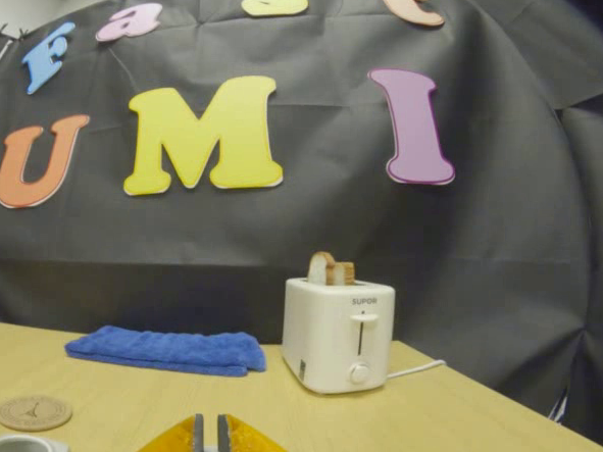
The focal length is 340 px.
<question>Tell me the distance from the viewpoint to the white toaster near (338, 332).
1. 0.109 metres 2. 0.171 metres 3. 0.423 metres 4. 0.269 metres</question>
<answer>3</answer>
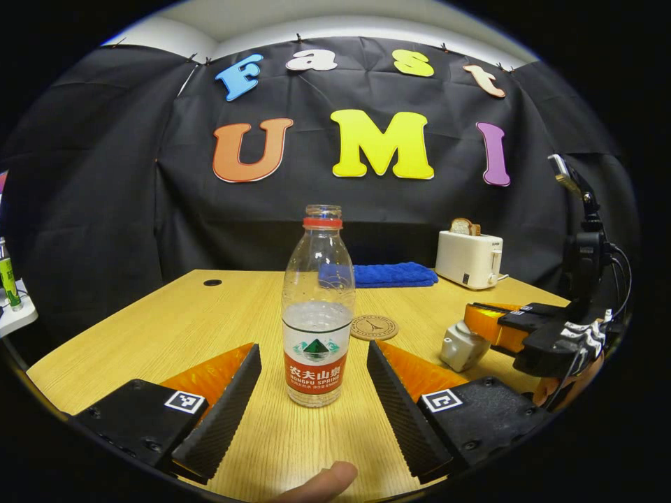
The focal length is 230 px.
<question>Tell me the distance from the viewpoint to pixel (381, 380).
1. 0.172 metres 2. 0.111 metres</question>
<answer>2</answer>
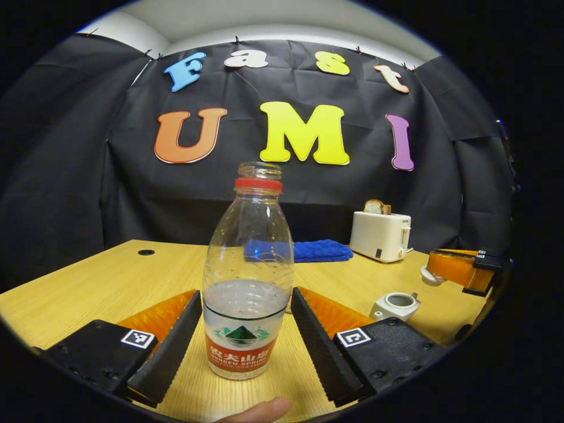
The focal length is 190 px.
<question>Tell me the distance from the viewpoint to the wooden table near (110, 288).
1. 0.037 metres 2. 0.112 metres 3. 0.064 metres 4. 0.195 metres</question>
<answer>4</answer>
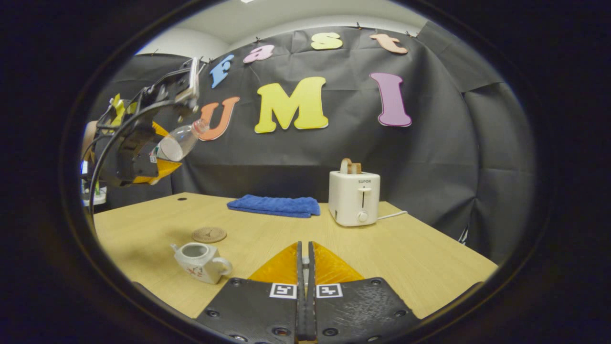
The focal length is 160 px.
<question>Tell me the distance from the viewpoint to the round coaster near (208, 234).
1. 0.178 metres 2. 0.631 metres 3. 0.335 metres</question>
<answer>3</answer>
